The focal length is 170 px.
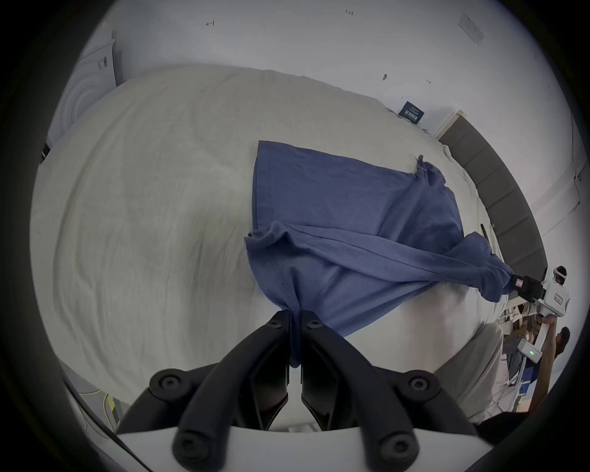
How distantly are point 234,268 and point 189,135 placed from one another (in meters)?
0.266

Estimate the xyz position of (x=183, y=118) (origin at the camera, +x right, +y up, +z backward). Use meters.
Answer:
(-0.238, 0.252, -0.264)

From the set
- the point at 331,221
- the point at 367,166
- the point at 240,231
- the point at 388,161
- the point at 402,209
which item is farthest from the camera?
the point at 388,161

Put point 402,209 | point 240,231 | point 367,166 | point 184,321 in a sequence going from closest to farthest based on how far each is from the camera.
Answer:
1. point 184,321
2. point 240,231
3. point 402,209
4. point 367,166

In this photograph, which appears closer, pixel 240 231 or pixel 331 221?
pixel 240 231

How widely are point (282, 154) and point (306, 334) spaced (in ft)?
0.905

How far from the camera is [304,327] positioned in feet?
0.269

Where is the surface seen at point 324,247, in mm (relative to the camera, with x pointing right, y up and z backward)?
(35, -13, -205)

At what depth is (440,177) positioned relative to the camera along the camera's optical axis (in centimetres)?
40.3

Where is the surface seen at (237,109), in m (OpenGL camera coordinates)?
(-0.133, 0.291, -0.315)

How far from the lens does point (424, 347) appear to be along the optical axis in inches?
8.15

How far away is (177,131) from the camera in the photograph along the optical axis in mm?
246

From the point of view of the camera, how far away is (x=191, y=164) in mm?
226

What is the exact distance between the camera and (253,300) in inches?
7.06

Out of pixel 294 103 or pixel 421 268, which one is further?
pixel 294 103

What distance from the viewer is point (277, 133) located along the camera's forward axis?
30.4cm

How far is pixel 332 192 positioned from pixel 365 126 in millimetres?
373

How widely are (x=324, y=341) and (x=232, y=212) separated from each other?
19.1 cm

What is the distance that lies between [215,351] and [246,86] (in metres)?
0.637

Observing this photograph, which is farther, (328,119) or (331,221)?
(328,119)

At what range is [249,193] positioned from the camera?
0.765ft

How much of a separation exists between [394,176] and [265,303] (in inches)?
14.47

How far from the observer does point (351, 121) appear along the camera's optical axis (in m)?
0.433
